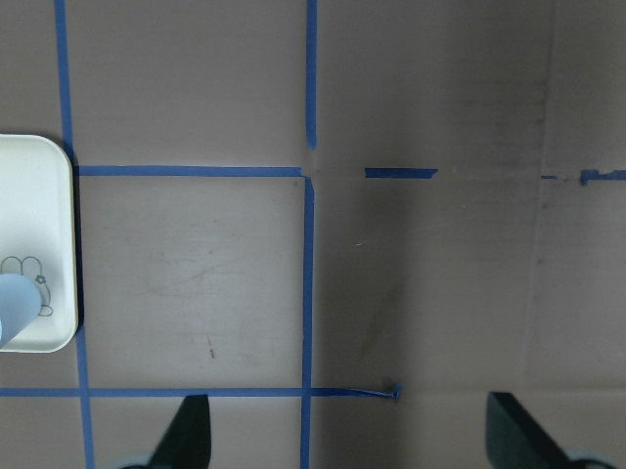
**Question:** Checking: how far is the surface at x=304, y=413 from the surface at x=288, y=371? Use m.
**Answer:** Around 0.053 metres.

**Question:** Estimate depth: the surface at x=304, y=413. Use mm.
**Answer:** I'd estimate 500 millimetres.

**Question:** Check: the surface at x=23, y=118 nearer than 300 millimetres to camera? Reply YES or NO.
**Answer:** NO.

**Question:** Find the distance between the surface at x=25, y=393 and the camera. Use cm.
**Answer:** The depth is 48.8 centimetres.

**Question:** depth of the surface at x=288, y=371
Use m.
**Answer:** Its depth is about 0.492 metres.

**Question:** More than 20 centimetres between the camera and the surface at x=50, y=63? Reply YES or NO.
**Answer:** YES.

